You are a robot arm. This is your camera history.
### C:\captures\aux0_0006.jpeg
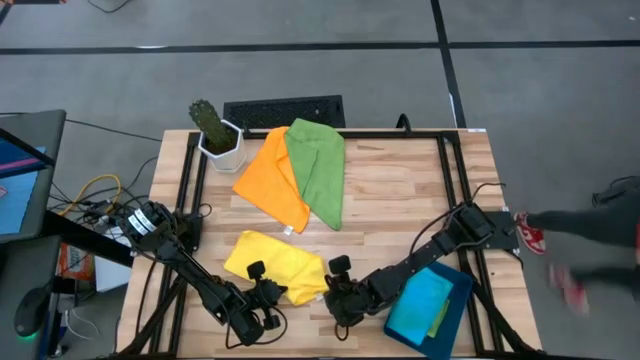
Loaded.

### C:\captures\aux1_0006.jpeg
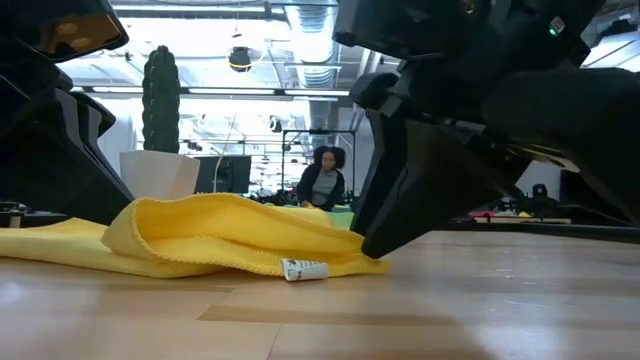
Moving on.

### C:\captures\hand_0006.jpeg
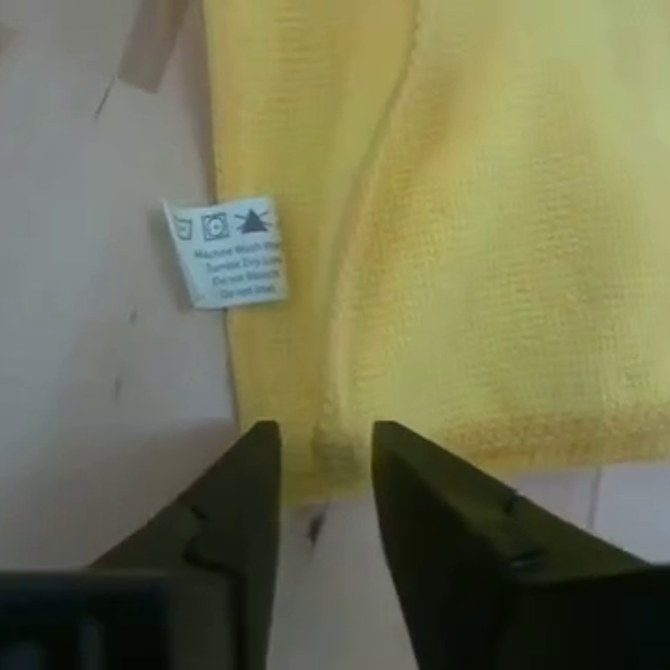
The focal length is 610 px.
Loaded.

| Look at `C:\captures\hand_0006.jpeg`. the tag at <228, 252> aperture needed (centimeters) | 2.1 |
